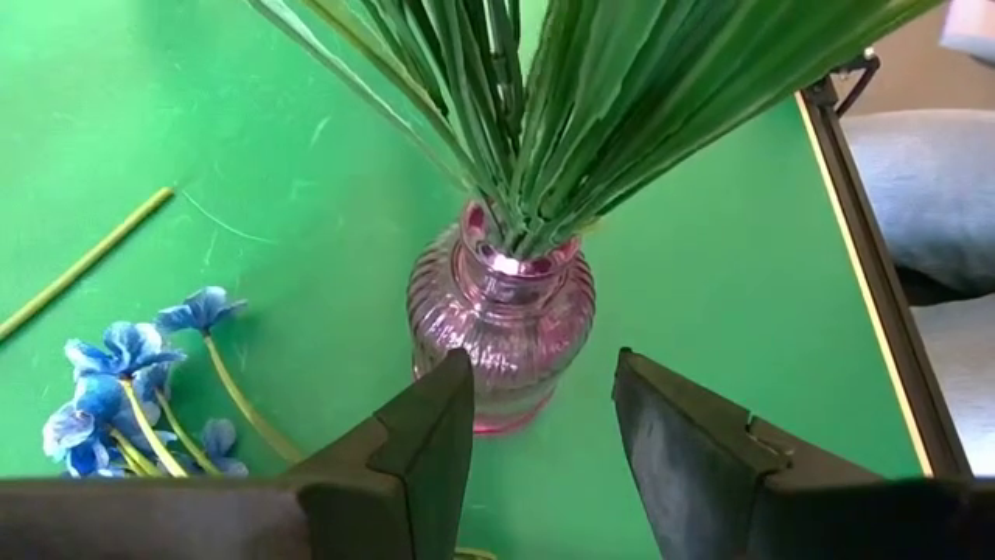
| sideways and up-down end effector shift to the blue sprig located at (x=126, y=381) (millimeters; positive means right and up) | -139, -35 |
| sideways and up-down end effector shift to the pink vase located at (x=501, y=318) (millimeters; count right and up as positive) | -10, 0 |
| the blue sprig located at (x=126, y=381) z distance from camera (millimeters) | 171 |
